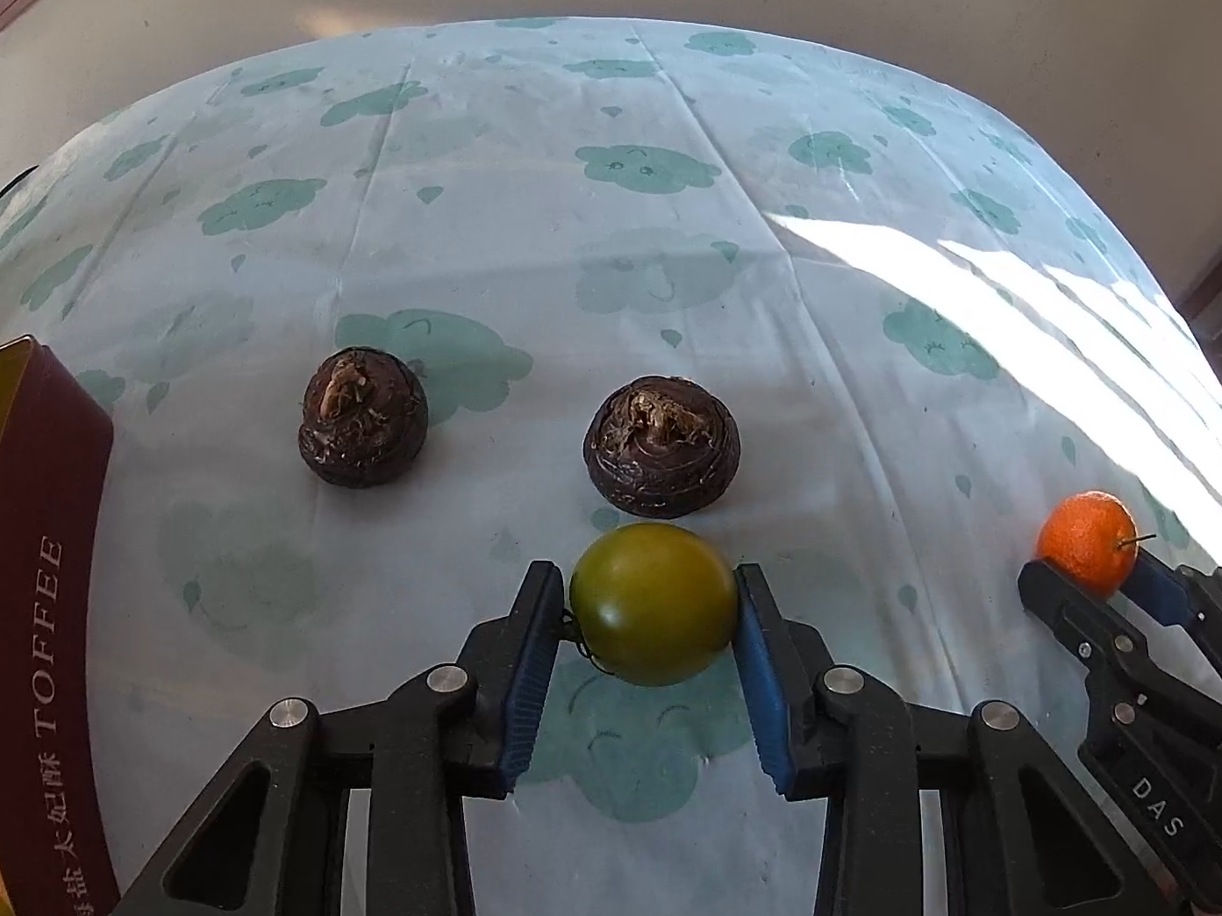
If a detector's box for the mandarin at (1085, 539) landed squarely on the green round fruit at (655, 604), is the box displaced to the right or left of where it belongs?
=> left
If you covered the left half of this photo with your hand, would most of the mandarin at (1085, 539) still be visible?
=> yes
